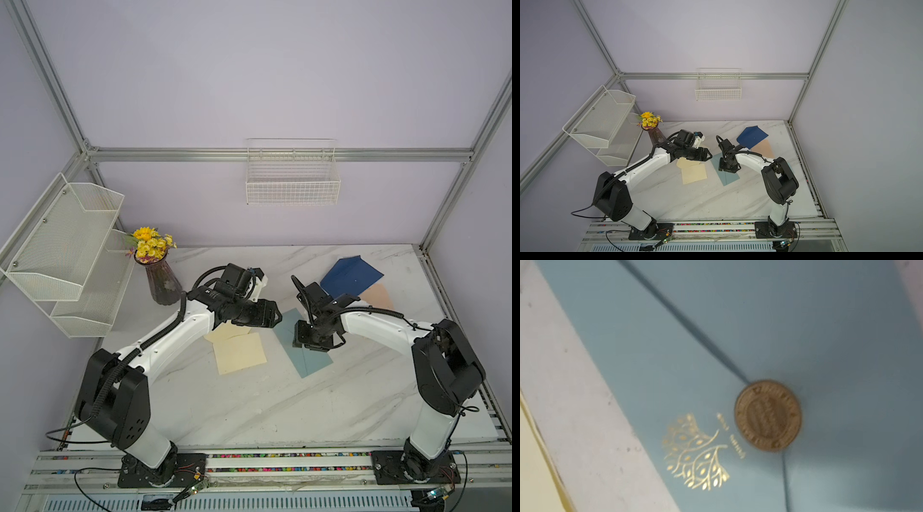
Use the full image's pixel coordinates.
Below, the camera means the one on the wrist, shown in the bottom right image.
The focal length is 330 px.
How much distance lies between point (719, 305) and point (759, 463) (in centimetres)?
5.8

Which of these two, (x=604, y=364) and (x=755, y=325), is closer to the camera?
(x=755, y=325)

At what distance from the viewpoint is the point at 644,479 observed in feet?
0.490

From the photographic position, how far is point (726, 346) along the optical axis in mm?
122

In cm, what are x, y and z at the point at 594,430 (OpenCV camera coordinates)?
(-5.7, 2.0, 15.3)

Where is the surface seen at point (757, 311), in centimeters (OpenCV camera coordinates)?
(1.3, -2.3, 11.5)

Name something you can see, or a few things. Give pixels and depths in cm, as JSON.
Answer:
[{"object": "round bronze seal", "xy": [768, 416], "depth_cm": 12.1}, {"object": "light blue paper envelope", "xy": [743, 288], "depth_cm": 11.5}]

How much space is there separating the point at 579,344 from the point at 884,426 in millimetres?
125

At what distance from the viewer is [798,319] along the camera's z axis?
0.363ft

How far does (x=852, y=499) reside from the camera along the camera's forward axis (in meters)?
0.117

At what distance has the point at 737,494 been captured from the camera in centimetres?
13.4

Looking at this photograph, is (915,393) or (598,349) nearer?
(915,393)

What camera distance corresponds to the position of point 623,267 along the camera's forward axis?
13.0cm

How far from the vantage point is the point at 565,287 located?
14.1 cm

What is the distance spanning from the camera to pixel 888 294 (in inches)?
3.93

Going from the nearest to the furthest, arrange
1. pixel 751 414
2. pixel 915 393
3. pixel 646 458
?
pixel 915 393
pixel 751 414
pixel 646 458

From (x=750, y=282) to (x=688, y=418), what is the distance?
0.179ft

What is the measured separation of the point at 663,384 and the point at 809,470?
6.6 centimetres
